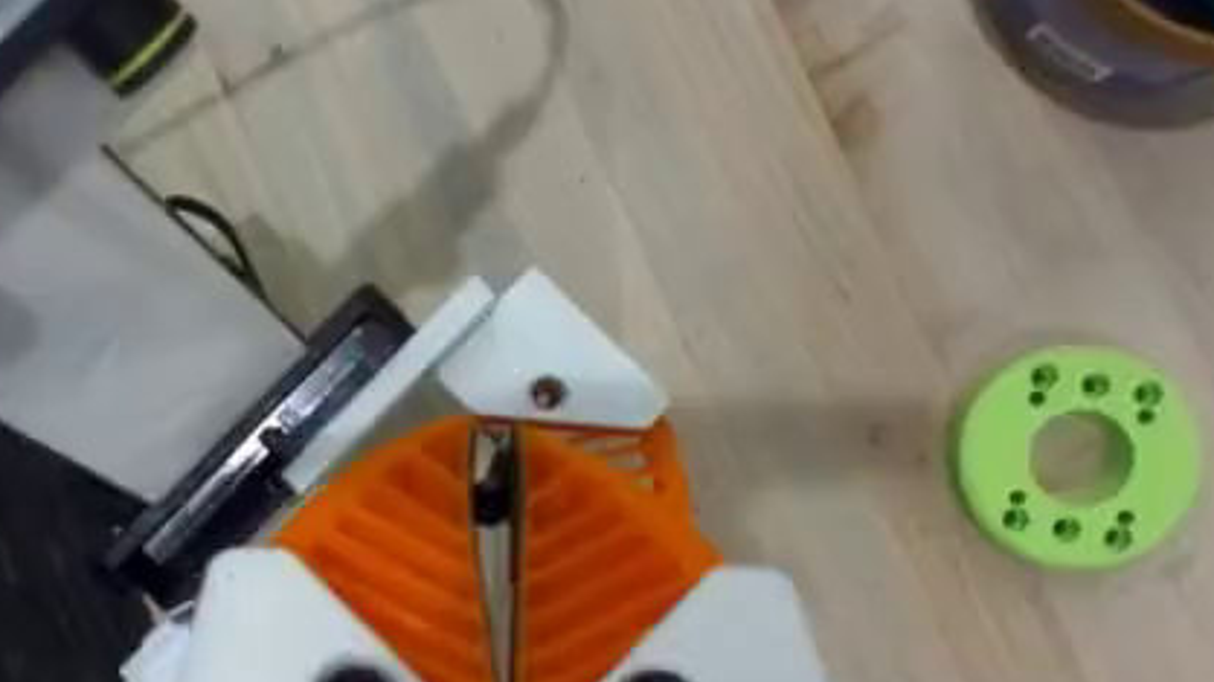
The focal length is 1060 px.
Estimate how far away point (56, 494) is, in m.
1.438
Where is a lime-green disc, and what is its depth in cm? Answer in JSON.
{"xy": [1078, 457], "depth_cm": 42.7}
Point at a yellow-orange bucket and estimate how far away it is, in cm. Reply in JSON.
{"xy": [1166, 36], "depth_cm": 33.7}
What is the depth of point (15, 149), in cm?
18.8
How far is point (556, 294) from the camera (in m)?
0.282
